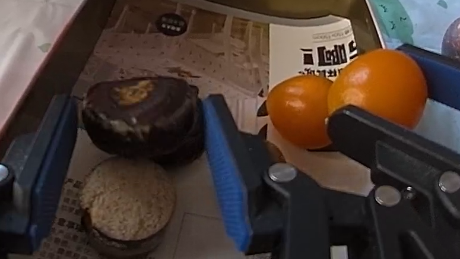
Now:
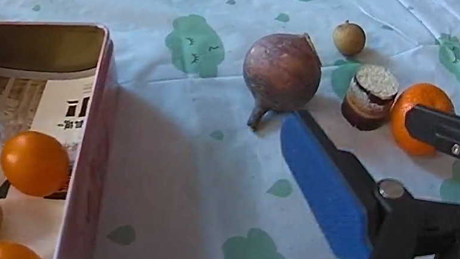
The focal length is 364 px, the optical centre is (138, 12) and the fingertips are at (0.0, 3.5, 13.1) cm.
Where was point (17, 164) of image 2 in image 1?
[304, 110]
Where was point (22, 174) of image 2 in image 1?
[310, 120]
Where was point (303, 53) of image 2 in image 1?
out of view
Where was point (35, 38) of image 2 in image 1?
out of view
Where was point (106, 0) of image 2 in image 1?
out of view
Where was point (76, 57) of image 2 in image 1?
[302, 4]
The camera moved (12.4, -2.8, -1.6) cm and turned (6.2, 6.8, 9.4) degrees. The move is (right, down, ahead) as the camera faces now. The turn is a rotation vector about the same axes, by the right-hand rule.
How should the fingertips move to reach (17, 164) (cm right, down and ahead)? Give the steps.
In image 1: (304, 110)
Lens distortion: too large to triangulate
Depth ≈ 16.0 cm
Right of the camera ≈ -5.9 cm
Down from the camera ≈ 7.4 cm
Offset = (right, down, depth) - fingertips = (-5.9, 7.4, 16.0) - (0.0, 3.5, 13.1) = (-5.9, 3.9, 2.9) cm
Between the fingers? no
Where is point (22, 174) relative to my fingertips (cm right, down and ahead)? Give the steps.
In image 1: (310, 120)
Lens distortion: too large to triangulate
Depth ≈ 15.9 cm
Right of the camera ≈ -5.6 cm
Down from the camera ≈ 7.9 cm
Offset = (right, down, depth) - fingertips = (-5.6, 7.9, 15.9) - (0.0, 3.5, 13.1) = (-5.6, 4.4, 2.8) cm
Between the fingers? no
